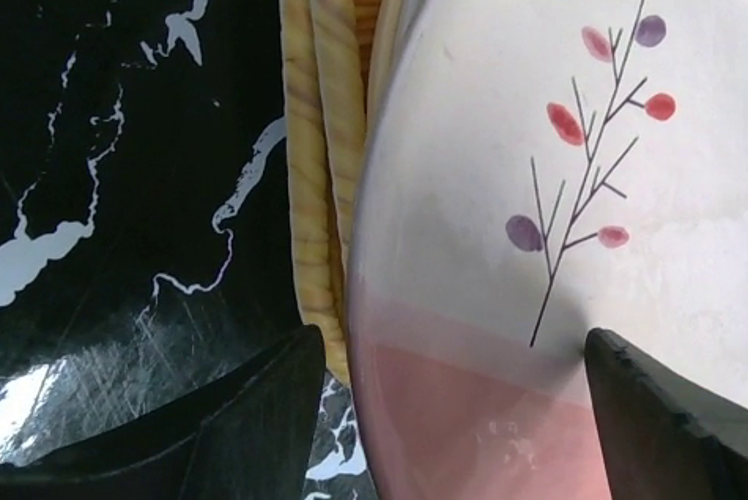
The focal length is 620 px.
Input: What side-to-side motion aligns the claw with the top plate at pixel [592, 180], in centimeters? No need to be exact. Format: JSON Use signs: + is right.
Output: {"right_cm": 3}
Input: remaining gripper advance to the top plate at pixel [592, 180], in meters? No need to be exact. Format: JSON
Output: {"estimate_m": 0.03}
